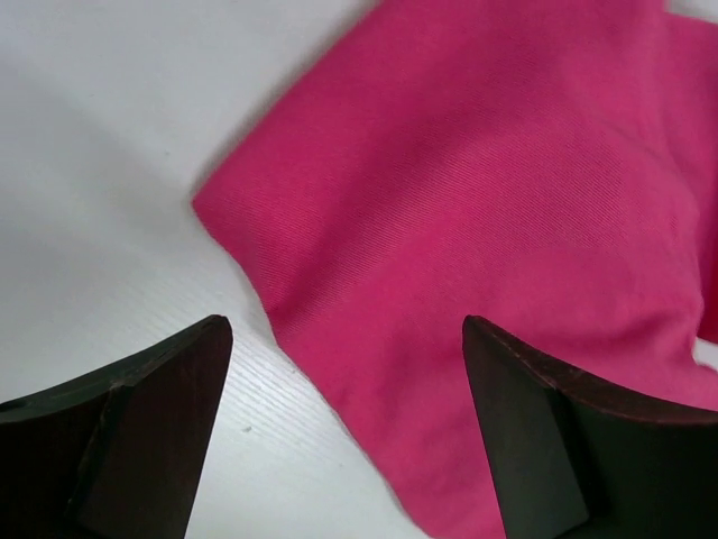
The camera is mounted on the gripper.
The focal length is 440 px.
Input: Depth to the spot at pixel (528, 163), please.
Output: Around 21.7 cm
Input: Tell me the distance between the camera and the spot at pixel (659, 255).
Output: Around 25.2 cm
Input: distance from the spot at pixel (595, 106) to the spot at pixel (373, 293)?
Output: Around 14.6 cm
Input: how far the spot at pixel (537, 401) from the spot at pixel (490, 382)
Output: Around 3.2 cm
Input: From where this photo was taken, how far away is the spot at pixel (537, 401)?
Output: Around 8.6 cm
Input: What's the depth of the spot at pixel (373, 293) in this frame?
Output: Around 23.6 cm
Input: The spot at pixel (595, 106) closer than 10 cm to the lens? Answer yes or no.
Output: No
